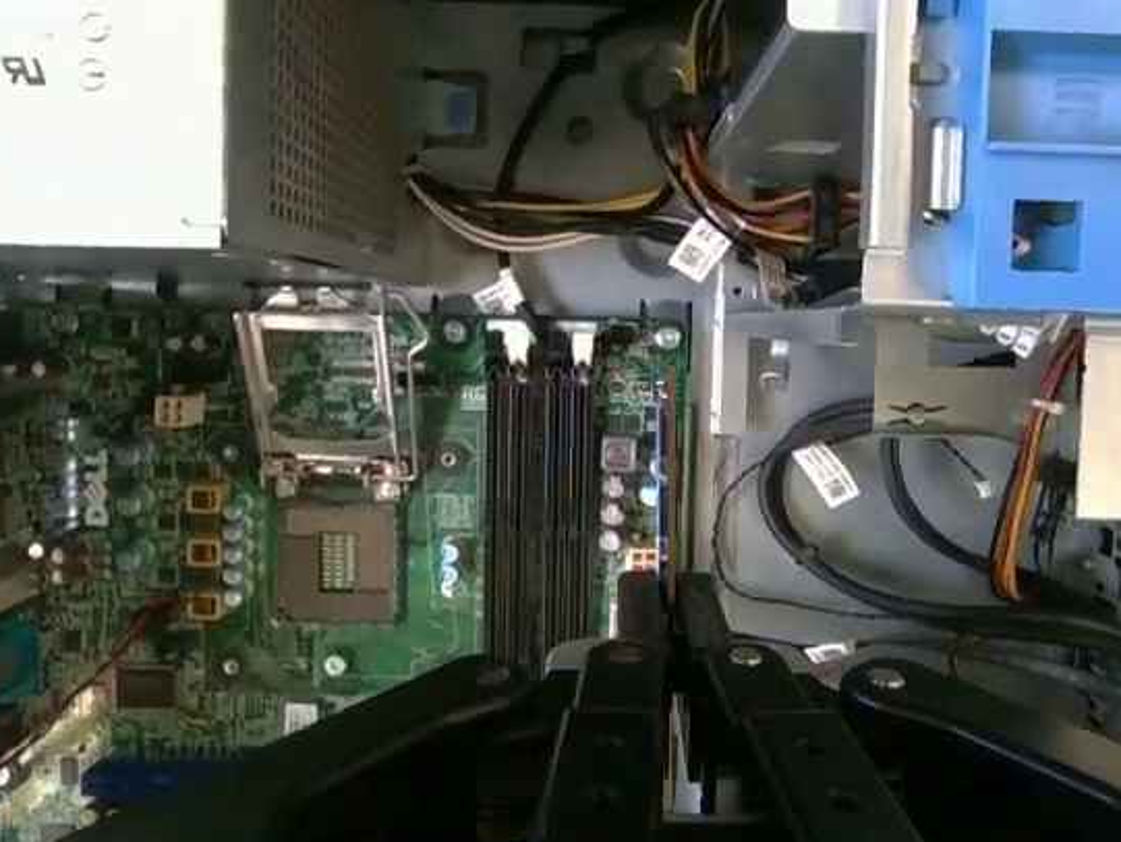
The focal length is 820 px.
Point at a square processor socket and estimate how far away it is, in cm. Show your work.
Position in the image: (340, 556)
Endpoints: (280, 564), (398, 564)
Span in the image = 398 - 280 = 118 px
Physical span: about 4.1 cm
Depth = focal length * physical span / span in the image = 820 * 4.1 / 118 = 28.5 cm
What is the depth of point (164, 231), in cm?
13.4
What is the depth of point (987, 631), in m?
0.271
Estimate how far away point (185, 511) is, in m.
0.280
